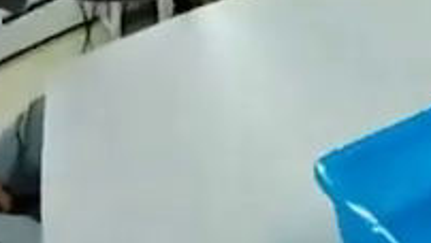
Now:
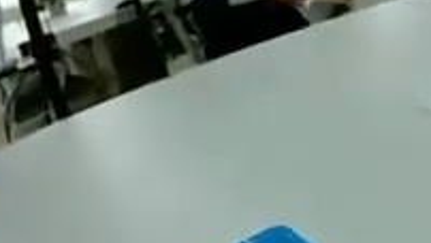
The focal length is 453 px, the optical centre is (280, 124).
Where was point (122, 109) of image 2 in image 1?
out of view
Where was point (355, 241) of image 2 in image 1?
out of view
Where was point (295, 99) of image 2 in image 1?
out of view
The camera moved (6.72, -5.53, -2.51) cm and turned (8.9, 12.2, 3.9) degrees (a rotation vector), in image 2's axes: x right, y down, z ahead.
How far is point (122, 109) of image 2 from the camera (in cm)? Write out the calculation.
In image 1: out of view, so can't triangulate
Estimated depth ≈ 68.8 cm
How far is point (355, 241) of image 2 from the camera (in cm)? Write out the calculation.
In image 1: out of view, so can't triangulate
Estimated depth ≈ 33.2 cm
